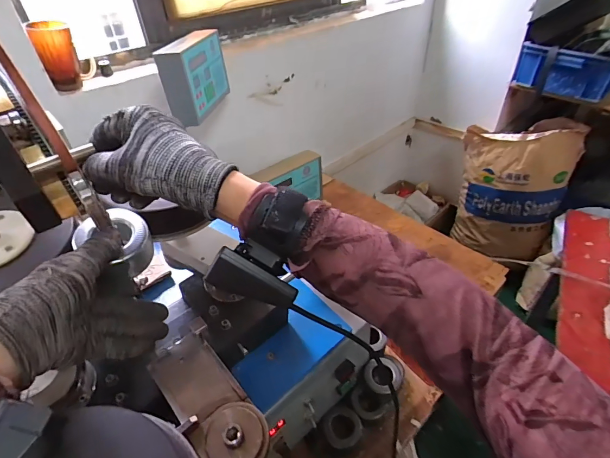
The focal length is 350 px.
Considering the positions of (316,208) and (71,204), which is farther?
(71,204)

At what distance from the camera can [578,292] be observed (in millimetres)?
754

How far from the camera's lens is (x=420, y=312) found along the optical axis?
240mm

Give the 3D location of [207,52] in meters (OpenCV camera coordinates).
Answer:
(-0.219, -0.396, 0.797)

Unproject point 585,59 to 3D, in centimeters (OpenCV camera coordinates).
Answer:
(87.9, -53.2, 111.2)

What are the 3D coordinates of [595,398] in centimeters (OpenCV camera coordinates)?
(16.6, 9.7, 20.3)

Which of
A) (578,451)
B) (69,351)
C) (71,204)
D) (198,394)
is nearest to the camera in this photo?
(578,451)

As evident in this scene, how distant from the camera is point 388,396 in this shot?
58.1cm

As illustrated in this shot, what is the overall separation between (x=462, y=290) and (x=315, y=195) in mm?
808

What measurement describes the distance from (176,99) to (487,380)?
0.74 m

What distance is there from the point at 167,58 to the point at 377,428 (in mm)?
772

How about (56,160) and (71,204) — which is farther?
(71,204)

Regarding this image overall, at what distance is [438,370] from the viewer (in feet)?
0.79

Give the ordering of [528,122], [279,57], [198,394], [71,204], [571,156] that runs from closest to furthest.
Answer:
1. [71,204]
2. [198,394]
3. [279,57]
4. [571,156]
5. [528,122]

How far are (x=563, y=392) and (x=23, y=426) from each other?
0.991 feet

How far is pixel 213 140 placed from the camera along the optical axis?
3.498 feet

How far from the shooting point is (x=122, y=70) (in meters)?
0.85

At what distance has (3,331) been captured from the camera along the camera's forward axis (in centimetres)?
21.3

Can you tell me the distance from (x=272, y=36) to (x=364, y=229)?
1008mm

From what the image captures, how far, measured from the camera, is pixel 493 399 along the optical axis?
218 mm

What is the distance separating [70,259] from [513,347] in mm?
315

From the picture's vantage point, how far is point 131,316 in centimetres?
32.4

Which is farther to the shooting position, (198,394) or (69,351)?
(198,394)
